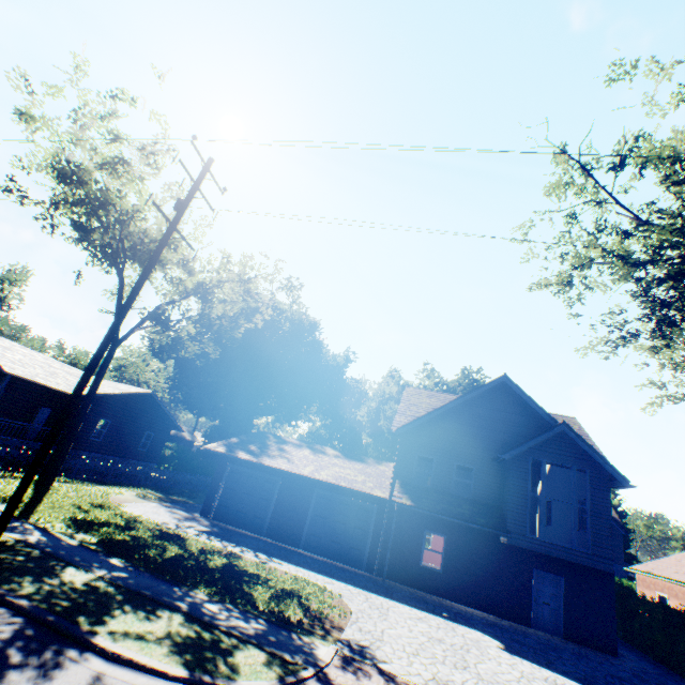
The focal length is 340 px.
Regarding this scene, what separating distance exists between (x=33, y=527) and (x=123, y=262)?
14.9m

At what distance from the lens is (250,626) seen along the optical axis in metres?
7.55

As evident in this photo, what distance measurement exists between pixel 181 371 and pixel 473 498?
117 ft

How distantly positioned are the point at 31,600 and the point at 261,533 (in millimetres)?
13418

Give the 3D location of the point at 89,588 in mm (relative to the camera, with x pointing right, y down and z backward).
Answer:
(-5352, 5194, -7242)

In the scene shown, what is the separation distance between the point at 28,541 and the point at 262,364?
39488 millimetres

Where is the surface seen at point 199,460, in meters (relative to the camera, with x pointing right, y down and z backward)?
(-17.47, 14.46, -41.88)

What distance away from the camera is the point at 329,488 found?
18656 millimetres

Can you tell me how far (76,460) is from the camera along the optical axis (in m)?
19.1

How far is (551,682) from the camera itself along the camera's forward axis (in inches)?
372

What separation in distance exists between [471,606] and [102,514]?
53.2 feet

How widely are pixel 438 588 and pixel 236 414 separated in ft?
115

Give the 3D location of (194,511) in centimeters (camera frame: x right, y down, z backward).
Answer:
(-868, 987, -2006)

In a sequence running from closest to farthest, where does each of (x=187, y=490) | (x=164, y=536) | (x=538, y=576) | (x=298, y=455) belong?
(x=164, y=536) < (x=538, y=576) < (x=298, y=455) < (x=187, y=490)

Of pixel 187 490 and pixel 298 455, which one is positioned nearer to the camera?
pixel 298 455

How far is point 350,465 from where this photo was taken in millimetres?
21156

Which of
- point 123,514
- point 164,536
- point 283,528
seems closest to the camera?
point 164,536

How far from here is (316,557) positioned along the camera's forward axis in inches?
665

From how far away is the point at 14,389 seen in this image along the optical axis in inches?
1006

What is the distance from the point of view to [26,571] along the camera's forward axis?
7215mm

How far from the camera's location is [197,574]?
9.83 m

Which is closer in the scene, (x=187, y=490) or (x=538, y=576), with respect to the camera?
(x=538, y=576)

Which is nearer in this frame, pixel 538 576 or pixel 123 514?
pixel 123 514
